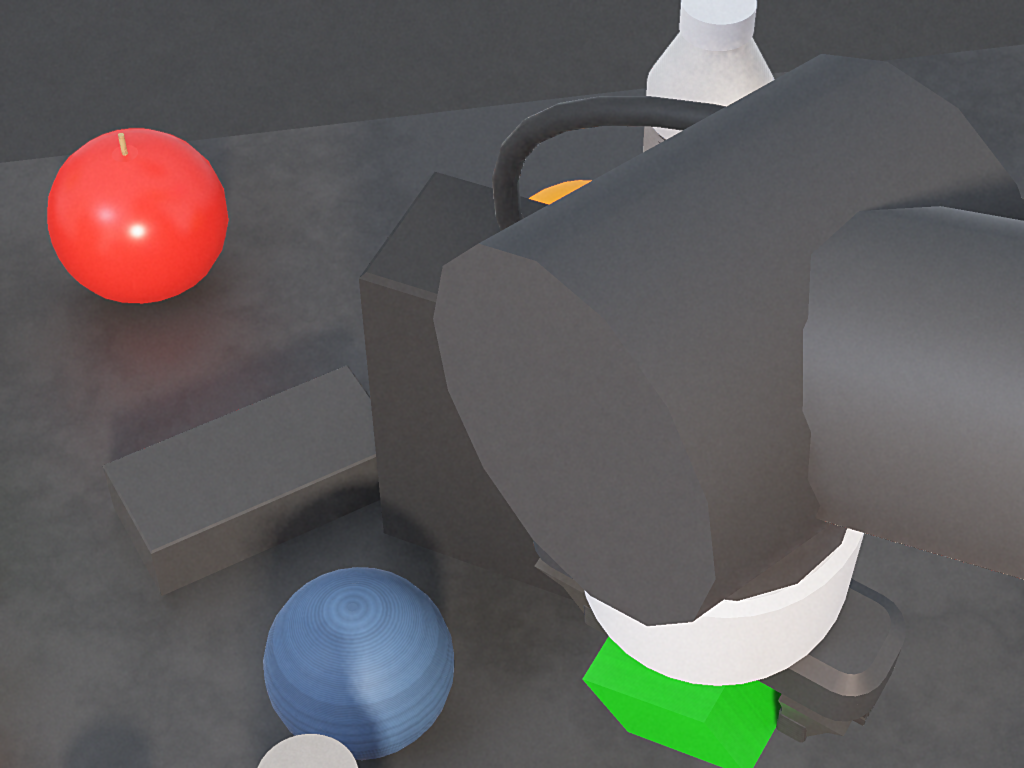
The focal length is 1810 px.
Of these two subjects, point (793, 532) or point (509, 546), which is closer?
point (793, 532)

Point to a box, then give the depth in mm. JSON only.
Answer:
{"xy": [248, 479], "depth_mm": 699}

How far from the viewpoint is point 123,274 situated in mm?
763

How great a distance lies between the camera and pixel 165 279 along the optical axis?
2.526 ft

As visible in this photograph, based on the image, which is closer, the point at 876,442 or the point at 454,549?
the point at 876,442

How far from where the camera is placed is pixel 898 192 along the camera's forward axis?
356mm

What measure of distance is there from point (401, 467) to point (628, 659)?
14.7cm

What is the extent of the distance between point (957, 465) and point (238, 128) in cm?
187.8

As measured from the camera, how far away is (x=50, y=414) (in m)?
0.760

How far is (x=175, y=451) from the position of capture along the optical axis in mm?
708

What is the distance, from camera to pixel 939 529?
337 mm

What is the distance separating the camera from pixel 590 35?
7.374 ft

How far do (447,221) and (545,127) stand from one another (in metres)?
0.083

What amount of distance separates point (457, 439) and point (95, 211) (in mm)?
207

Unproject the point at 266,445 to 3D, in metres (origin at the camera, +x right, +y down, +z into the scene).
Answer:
(-0.096, 0.024, 0.710)

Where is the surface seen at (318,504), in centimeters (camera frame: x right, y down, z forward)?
(-7.6, 4.7, 70.8)

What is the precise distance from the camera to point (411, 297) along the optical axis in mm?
606
